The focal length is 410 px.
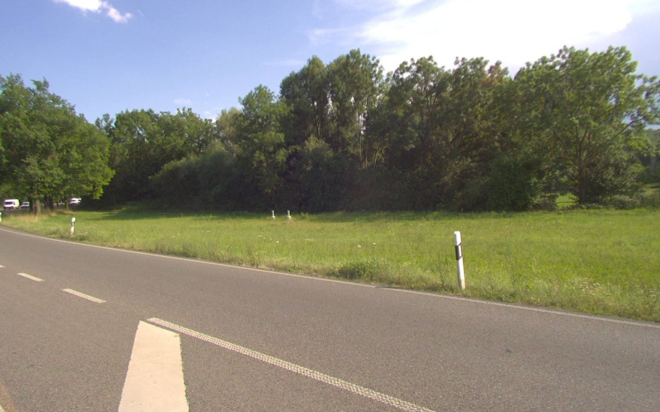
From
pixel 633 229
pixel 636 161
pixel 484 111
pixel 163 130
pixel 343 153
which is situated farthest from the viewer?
pixel 163 130

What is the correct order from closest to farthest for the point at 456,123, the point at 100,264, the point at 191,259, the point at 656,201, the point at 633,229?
the point at 100,264, the point at 191,259, the point at 633,229, the point at 656,201, the point at 456,123

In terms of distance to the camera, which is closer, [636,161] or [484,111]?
[636,161]

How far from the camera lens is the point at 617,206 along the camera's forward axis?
33.5 m

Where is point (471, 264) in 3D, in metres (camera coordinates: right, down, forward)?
(3.82, 1.54, 11.47)

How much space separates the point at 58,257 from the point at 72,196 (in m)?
51.2

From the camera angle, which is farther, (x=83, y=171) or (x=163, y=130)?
(x=163, y=130)

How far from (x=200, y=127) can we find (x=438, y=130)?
161ft

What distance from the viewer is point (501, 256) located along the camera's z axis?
41.3ft

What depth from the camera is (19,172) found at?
41.6 m

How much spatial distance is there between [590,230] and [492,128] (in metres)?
27.4

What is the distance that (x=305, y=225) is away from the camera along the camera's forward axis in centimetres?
3208

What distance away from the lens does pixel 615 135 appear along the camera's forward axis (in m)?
36.6

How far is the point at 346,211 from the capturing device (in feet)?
144

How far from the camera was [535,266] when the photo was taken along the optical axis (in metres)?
11.2

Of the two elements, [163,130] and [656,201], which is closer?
[656,201]

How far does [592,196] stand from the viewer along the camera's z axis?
117 ft

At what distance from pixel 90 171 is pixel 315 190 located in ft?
91.1

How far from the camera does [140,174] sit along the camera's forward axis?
75.4 m

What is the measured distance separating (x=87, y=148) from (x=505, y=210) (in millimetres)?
47132

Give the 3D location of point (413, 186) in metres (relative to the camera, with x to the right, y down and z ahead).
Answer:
(8.22, -1.91, 41.25)

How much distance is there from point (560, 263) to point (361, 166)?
40643 millimetres

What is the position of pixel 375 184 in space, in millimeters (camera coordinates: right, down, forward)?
(4663, -2219, 43339)
